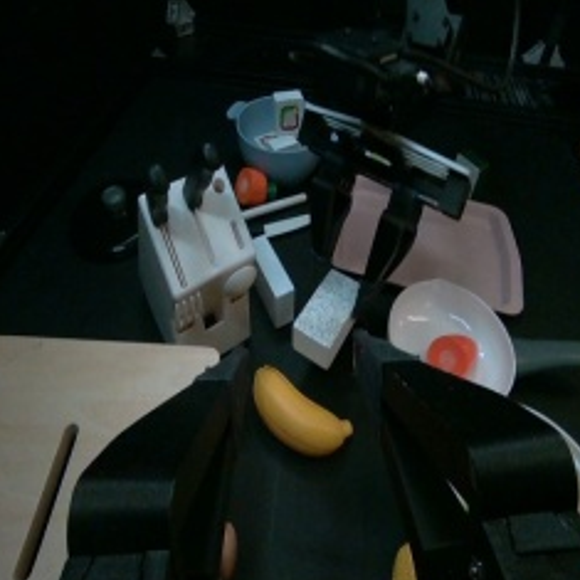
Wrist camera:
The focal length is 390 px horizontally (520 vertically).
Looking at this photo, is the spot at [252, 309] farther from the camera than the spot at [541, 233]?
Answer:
No.
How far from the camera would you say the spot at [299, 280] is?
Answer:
0.397 meters from the camera.
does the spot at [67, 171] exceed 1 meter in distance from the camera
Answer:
No.
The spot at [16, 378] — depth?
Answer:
About 0.212 meters.
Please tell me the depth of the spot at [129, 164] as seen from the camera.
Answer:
Looks like 0.498 meters.
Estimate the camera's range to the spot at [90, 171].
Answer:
Somewhere near 0.487 meters.
